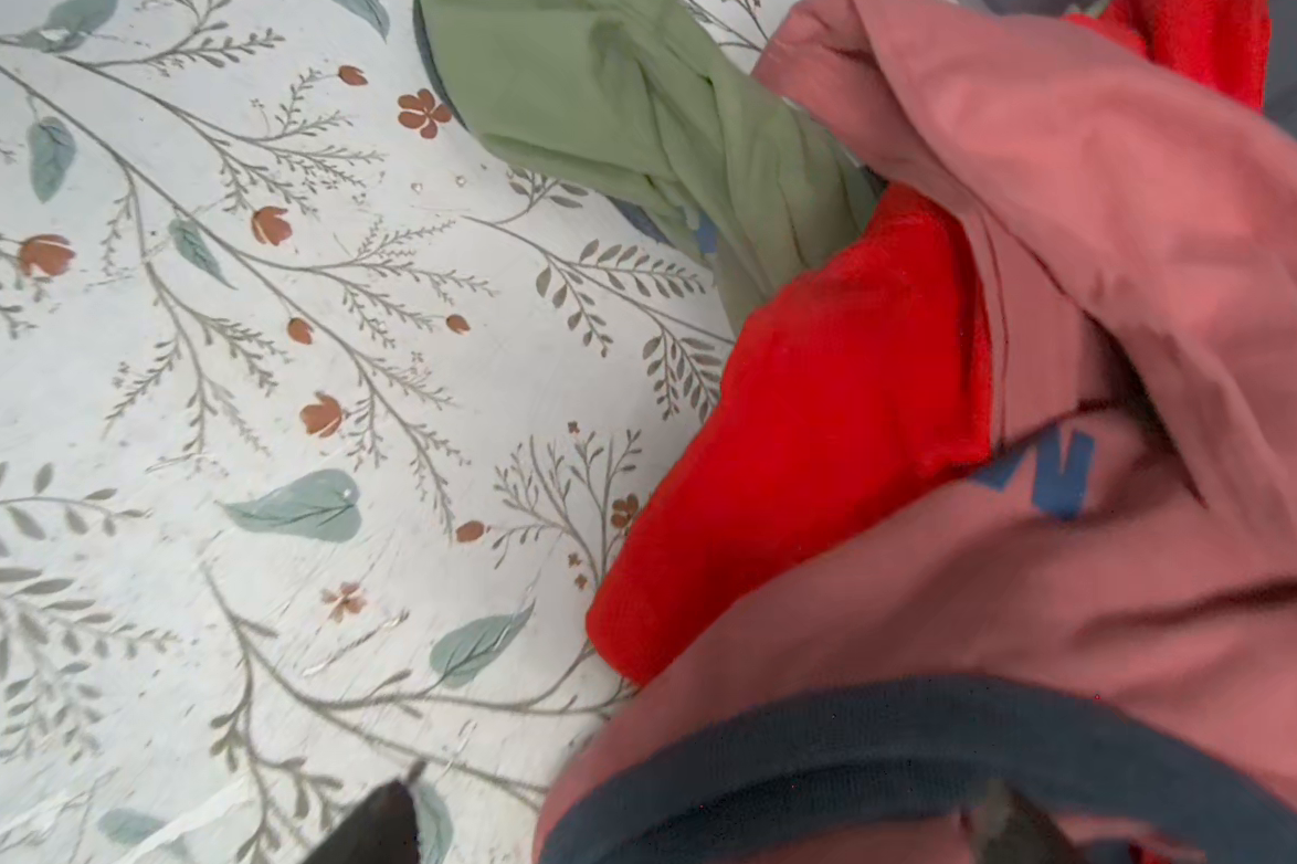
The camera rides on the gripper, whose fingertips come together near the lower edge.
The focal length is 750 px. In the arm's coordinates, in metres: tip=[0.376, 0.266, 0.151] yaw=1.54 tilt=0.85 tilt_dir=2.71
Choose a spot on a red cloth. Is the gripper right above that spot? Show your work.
Red cloth: pixel (824, 430)
Spot straight below the gripper: (495, 726)
Gap right in the picture ≈ 0.073 m
Gap up in the picture ≈ 0.074 m
Picture right, in the arm's axes = (cos(yaw), sin(yaw)) = (cos(1.54), sin(1.54)) = (0.031, 1.000)
Picture up, in the arm's axes = (-sin(yaw), cos(yaw)) = (-1.000, 0.031)
Move = gap right × picture right + gap up × picture up = 0.073 × (0.031, 1.000) + 0.074 × (-1.000, 0.031) = (-0.072, 0.075) m
Target = tip + move = (0.376, 0.266) + (-0.072, 0.075) = (0.304, 0.341) m
Distance to move = √((-0.072)² + 0.075²) = 0.104 m
Lined up (within 0.02 m)? 0.104 ≥ 0.02, so no
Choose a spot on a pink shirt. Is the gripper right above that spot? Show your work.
Pink shirt: pixel (1227, 557)
Spot straight below the gripper: (495, 726)
Gap right in the picture ≈ 0.129 m
Gap up in the picture ≈ 0.037 m
Picture right, in the arm's axes = (cos(yaw), sin(yaw)) = (cos(1.54), sin(1.54)) = (0.031, 1.000)
Picture up, in the arm's axes = (-sin(yaw), cos(yaw)) = (-1.000, 0.031)
Move = gap right × picture right + gap up × picture up = 0.129 × (0.031, 1.000) + 0.037 × (-1.000, 0.031) = (-0.033, 0.130) m
Target = tip + move = (0.376, 0.266) + (-0.033, 0.130) = (0.343, 0.396) m
Distance to move = √((-0.033)² + 0.130²) = 0.134 m
Lined up (within 0.02 m)? 0.134 ≥ 0.02, so no
